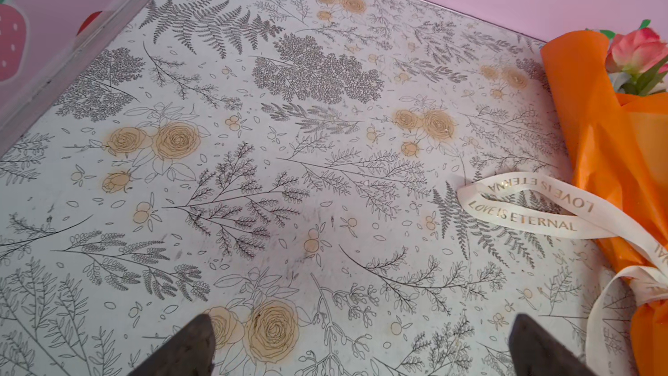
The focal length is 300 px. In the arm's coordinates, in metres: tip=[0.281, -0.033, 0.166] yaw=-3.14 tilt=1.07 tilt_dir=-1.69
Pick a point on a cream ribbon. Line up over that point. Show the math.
Cream ribbon: at (659, 282)
Going straight down, the gripper lands at: (314, 356)
Gap right in the image: about 0.298 m
Gap up in the image: about 0.052 m
Image right, in the arm's axes = (cos(yaw), sin(yaw)) = (cos(-3.14), sin(-3.14)) = (-1.000, -0.002)
Image up, in the arm's axes = (-sin(yaw), cos(yaw)) = (0.002, -1.000)
Move = gap right * image right + gap up * image up = 0.298 * (-1.000, -0.002) + 0.052 * (0.002, -1.000) = (-0.298, -0.053) m
Target = tip + move = (0.281, -0.033) + (-0.298, -0.053) = (-0.017, -0.086) m
Length of the move = sqrt((-0.298)^2 + (-0.053)^2) = 0.303 m
Lined up before moving (within 0.02 m)? 0.303 >= 0.02, so no
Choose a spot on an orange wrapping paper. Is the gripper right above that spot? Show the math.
Orange wrapping paper: at (653, 149)
Going straight down, the gripper lands at: (314, 356)
Gap right in the image: about 0.305 m
Gap up in the image: about 0.157 m
Image right, in the arm's axes = (cos(yaw), sin(yaw)) = (cos(-3.14), sin(-3.14)) = (-1.000, -0.002)
Image up, in the arm's axes = (-sin(yaw), cos(yaw)) = (0.002, -1.000)
Move = gap right * image right + gap up * image up = 0.305 * (-1.000, -0.002) + 0.157 * (0.002, -1.000) = (-0.305, -0.158) m
Target = tip + move = (0.281, -0.033) + (-0.305, -0.158) = (-0.024, -0.191) m
Length of the move = sqrt((-0.305)^2 + (-0.158)^2) = 0.343 m
Lined up (within 0.02 m)? 0.343 >= 0.02, so no
